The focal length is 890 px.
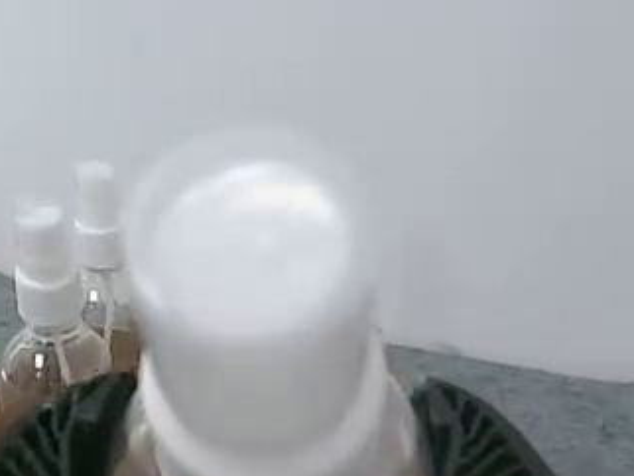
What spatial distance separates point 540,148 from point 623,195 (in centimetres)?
4.8

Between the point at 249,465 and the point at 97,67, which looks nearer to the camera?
the point at 249,465

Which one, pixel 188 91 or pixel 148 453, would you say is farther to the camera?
pixel 188 91

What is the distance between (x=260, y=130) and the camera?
1.654 feet

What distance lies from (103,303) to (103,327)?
1.6cm

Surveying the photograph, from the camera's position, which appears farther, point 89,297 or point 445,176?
point 445,176

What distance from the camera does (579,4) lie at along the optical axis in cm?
43.6

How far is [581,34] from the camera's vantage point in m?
0.441

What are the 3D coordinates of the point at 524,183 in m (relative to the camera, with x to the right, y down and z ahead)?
(0.110, -0.029, 0.478)

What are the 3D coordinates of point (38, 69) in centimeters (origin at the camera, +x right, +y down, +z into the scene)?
(-16.6, -10.0, 52.1)

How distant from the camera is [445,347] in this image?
0.520m

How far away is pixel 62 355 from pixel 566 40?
28.6 cm

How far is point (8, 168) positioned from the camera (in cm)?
55.2

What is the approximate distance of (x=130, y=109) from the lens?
0.517 m

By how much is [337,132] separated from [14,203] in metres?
0.219

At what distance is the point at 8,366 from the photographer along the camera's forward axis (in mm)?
321

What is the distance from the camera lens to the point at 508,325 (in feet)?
1.669

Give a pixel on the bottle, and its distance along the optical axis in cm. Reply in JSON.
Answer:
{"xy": [258, 313], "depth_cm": 9.0}
